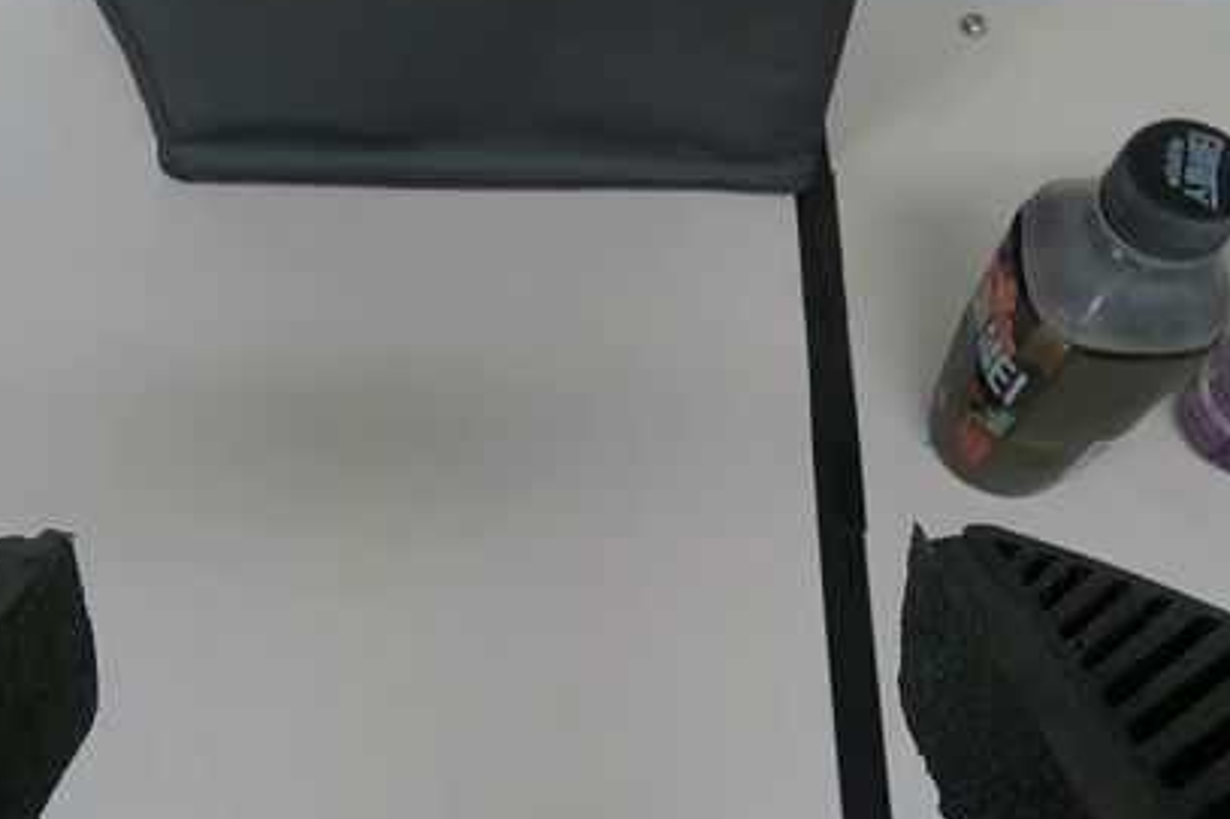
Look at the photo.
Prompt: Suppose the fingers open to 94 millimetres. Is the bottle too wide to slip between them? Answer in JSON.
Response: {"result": false}

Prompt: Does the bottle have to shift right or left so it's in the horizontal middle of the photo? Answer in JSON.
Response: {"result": "left"}

